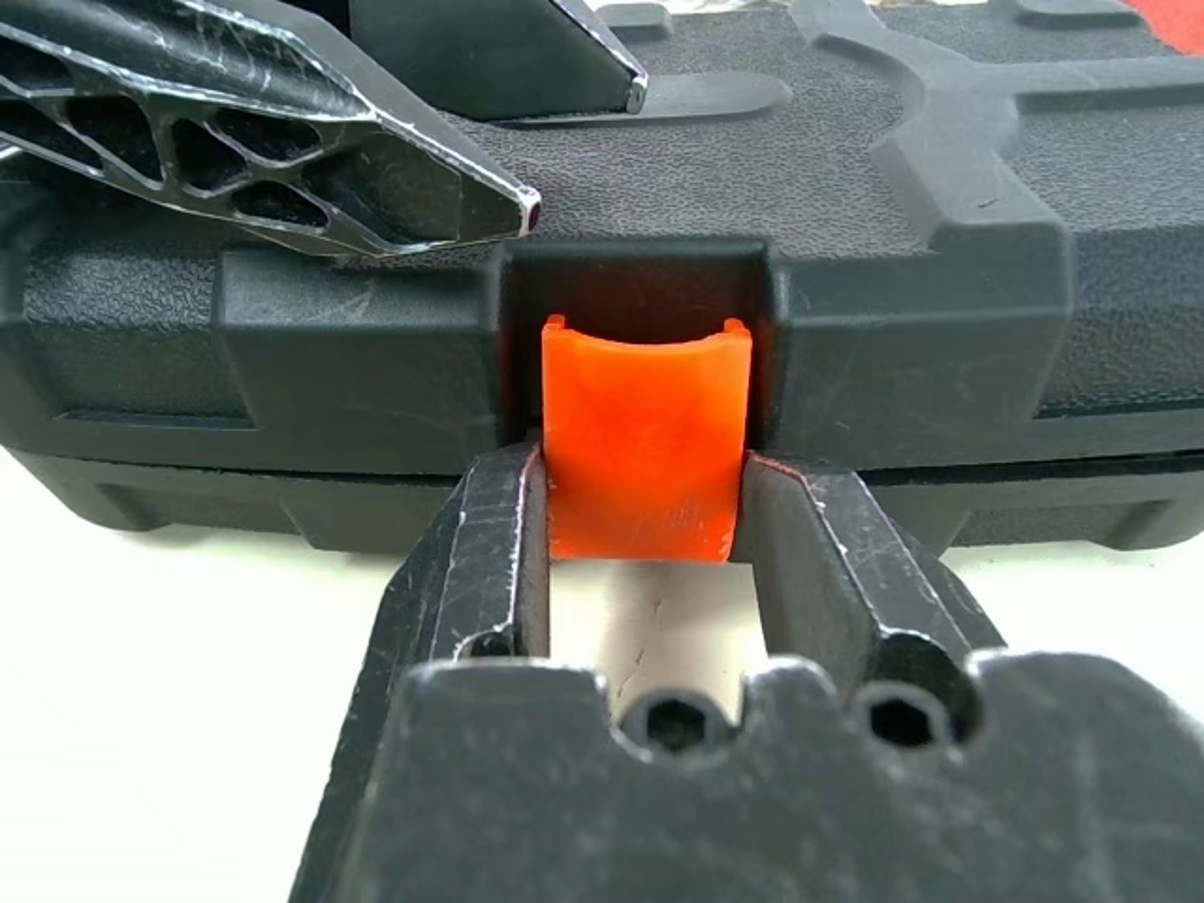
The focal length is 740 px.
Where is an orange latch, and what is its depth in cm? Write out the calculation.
Position in the image: (642, 418)
Opposite edges: (544, 437), (743, 441)
Size in pixels = √((743 - 544)² + (441 - 437)²) = 199 px
Physical size ≈ 2.8 cm
Distance = focal length · physical size / size in pixels = 740 · 2.8 / 199 = 10.4 cm
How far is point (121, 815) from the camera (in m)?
0.110
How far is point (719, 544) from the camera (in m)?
0.113
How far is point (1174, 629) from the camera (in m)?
0.123
